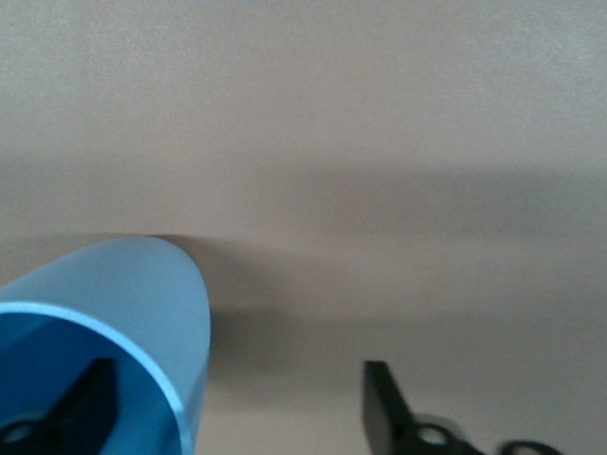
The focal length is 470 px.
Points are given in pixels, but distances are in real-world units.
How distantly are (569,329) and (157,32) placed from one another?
231 millimetres

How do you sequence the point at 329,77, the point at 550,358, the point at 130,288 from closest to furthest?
the point at 130,288 → the point at 329,77 → the point at 550,358

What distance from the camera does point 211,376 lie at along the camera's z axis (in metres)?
0.230

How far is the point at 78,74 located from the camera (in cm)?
19.3

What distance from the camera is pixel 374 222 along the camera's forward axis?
214mm

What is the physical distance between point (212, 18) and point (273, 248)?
103mm

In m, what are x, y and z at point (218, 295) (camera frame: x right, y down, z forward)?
(-0.040, 0.031, 0.220)

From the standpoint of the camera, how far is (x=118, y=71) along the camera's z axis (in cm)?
19.3

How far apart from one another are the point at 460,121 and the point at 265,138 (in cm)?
8.4

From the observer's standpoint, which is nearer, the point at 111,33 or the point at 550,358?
the point at 111,33

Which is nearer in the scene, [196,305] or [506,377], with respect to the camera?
[196,305]

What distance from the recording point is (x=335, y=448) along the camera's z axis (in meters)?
0.242

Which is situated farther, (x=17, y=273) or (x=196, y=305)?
(x=17, y=273)

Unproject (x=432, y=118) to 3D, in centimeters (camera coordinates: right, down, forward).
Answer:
(5.5, -4.7, 20.4)

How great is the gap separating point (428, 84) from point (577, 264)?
0.108 meters

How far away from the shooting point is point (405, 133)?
0.672 feet

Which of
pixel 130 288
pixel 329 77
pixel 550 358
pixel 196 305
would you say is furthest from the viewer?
pixel 550 358

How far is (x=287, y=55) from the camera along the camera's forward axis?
7.66 inches

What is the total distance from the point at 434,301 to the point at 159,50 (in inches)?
6.55

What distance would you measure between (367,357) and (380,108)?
11.6 centimetres

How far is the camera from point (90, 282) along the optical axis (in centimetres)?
12.9

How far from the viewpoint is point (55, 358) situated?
0.181 meters

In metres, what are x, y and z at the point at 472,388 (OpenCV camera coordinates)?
(0.082, 0.078, 0.236)
